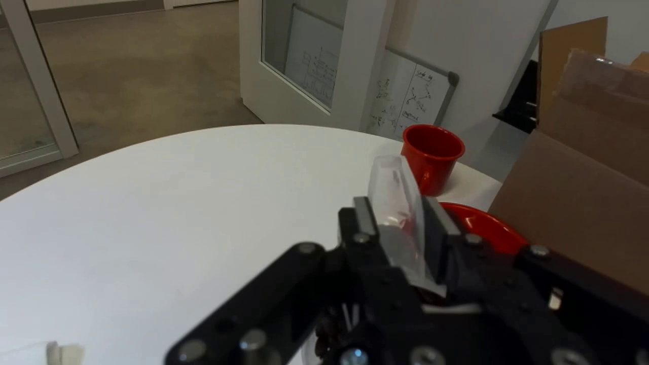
- line length the spot at pixel <427, 22> to the spot at pixel <482, 52> (inches): 7
- the spot at pixel <482, 52> z-depth (inches): 36
- the spot at pixel <38, 258> depth (from camera) (inches): 17
- range to the spot at pixel <304, 252> (inches): 5
- sensor-to-spot at pixel <160, 90> distance (inches): 85
- depth of the spot at pixel <427, 22> (inches): 40
- the spot at pixel <359, 156> compared to the spot at pixel <173, 320>, nearer: spot at pixel <173, 320>
